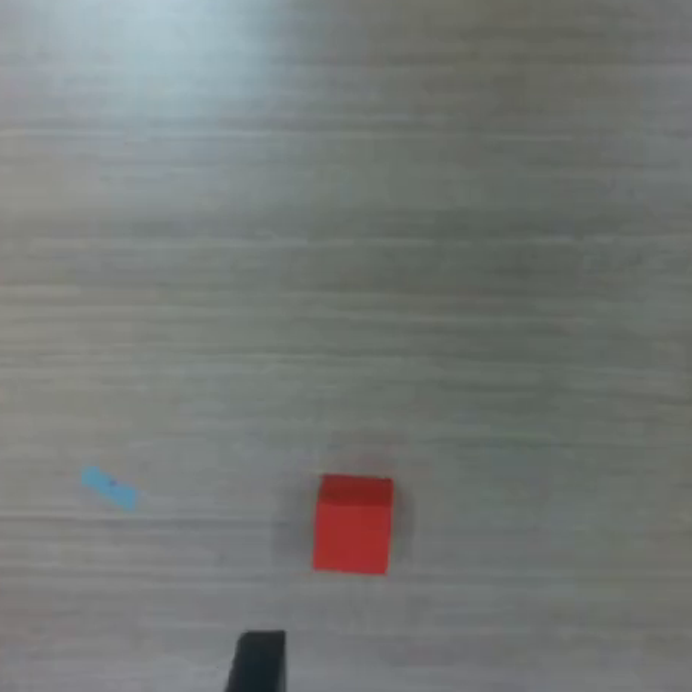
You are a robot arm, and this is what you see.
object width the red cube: 26 mm.
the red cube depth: 306 mm.
